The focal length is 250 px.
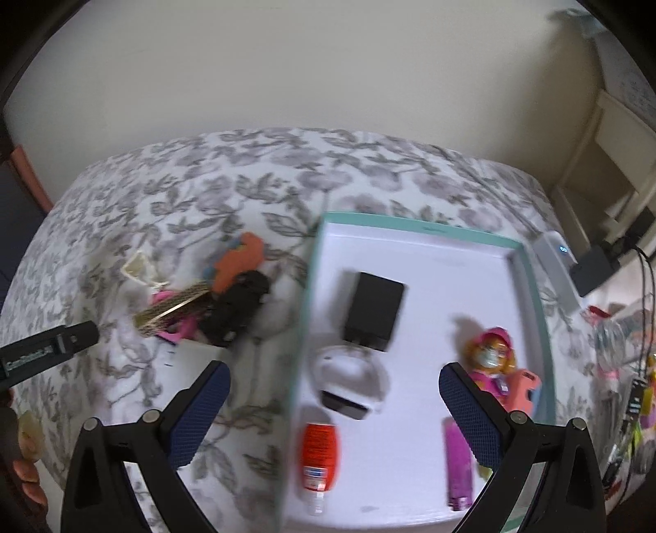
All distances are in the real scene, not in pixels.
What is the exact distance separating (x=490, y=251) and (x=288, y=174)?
0.28 meters

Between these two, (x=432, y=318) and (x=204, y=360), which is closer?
(x=204, y=360)

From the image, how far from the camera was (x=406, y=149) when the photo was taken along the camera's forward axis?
358 mm

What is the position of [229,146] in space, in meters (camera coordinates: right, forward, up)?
(-0.185, 0.375, 0.257)

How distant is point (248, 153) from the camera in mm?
355

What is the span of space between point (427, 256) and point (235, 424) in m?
0.24

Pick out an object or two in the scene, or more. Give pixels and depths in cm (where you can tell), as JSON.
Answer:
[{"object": "orange bottle", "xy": [320, 455], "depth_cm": 14.6}, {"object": "teal-rimmed white tray", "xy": [422, 233], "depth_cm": 24.8}, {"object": "white case", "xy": [349, 383]}, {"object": "white power strip", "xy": [557, 262]}, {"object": "purple lighter", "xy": [458, 463], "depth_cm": 14.6}, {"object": "black charger", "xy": [375, 309], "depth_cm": 18.8}]

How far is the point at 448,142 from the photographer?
376 millimetres

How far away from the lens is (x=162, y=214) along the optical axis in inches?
11.59

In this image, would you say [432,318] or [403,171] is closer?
[432,318]

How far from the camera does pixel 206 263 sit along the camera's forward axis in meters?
0.25

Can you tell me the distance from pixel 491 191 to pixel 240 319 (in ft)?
1.27

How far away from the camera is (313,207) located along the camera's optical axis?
11.29 inches

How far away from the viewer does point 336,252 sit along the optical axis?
0.25 meters

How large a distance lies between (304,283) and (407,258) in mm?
106

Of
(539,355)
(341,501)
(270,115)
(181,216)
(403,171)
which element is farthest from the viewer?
(270,115)

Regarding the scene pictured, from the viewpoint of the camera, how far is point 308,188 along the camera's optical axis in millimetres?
303

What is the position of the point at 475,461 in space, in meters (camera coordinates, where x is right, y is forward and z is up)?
(0.121, 0.152, -0.146)
